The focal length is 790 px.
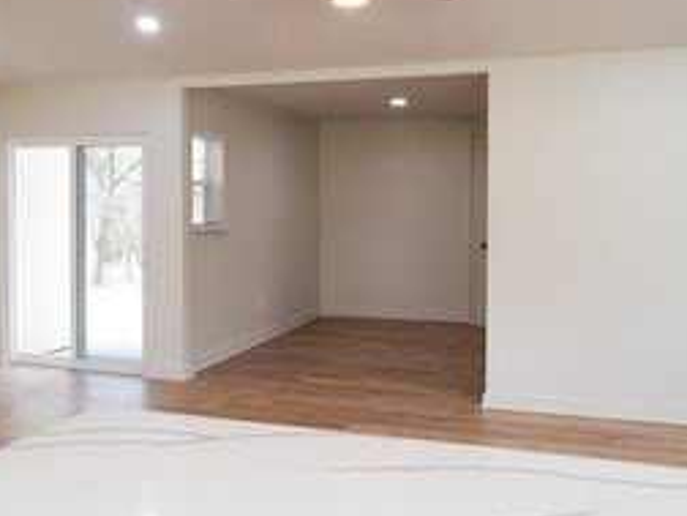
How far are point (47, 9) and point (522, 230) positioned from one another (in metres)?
3.34

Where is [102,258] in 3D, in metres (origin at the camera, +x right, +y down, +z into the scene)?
(-2.16, -0.02, 6.96)

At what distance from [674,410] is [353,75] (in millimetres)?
3065

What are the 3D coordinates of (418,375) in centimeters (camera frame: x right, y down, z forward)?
(58, 90, 639)

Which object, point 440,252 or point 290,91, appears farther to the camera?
point 440,252

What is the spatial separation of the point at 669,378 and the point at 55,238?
196 inches

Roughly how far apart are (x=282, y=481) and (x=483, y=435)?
3.49 m

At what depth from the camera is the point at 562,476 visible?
1.61 m

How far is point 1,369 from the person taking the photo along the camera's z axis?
638cm

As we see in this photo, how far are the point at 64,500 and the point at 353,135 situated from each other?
7.75 metres

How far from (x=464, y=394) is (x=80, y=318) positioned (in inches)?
126

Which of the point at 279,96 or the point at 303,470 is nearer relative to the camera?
the point at 303,470

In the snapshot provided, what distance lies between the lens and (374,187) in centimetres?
892

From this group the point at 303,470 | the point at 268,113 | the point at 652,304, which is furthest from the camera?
the point at 268,113

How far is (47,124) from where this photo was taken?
6.28 metres

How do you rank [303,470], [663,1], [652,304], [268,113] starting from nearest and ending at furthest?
[303,470]
[663,1]
[652,304]
[268,113]

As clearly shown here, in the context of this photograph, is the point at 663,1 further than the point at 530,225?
No

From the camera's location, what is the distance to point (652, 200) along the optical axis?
507cm

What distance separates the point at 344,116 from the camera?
8.48 m

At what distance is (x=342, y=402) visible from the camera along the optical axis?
5549mm

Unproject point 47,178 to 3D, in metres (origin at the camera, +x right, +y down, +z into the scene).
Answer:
(-2.59, -0.71, 6.74)

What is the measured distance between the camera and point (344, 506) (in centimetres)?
145

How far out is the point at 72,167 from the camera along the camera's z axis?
6.45 m
